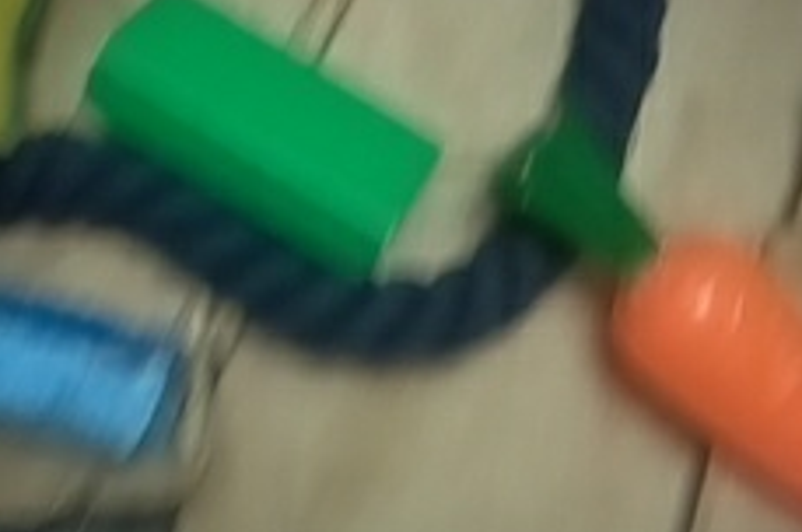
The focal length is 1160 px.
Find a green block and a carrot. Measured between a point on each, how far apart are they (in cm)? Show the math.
Green block: pixel (211, 99), depth ≈ 20.3 cm
Carrot: pixel (719, 344), depth ≈ 20.1 cm
Offset across the image ≈ 9.9 cm
Depth offset = 20.3 − 20.1 = 0.2 cm
Straight-line distance = √(offset across the image² + depth offset²) = √(9.9² + 0.2²) = 9.9 cm
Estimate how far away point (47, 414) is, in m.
0.190
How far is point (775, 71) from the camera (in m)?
0.229
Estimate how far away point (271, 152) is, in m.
0.200
